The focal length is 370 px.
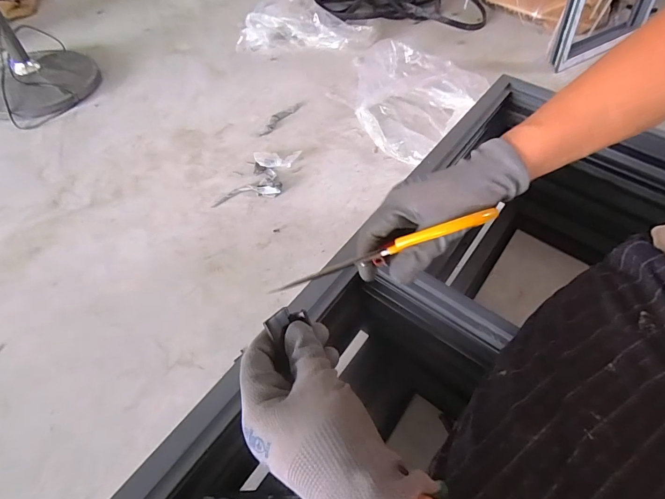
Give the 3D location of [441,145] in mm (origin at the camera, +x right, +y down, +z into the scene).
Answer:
(194, -184, 657)

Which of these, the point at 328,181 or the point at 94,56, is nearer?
the point at 328,181

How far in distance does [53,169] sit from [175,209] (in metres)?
0.482

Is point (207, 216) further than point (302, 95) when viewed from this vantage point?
No

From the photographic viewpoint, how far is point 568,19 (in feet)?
5.202

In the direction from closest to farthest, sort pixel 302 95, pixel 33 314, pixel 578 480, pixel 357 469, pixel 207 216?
pixel 357 469 → pixel 578 480 → pixel 33 314 → pixel 207 216 → pixel 302 95

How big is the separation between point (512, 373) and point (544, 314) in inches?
3.27

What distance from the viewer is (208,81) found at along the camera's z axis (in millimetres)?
1511

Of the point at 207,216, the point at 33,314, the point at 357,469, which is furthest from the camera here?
the point at 207,216

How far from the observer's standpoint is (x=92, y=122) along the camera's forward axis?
132.7 centimetres

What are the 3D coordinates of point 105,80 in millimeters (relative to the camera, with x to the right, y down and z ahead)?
(-915, -680, 1491)

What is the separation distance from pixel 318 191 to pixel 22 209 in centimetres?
86.0

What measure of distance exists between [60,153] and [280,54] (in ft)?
3.179

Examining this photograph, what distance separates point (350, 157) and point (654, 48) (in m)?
0.995

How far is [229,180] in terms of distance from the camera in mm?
1167

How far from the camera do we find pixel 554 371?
26.9 cm

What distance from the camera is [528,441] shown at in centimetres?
23.6

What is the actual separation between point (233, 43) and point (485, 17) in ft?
4.427

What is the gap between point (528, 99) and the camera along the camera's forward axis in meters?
0.831

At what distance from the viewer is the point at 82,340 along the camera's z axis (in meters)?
0.810

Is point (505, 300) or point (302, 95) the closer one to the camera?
point (505, 300)

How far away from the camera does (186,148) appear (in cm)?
125.1

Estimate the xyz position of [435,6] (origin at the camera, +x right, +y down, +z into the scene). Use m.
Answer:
(0.562, -1.324, 2.018)
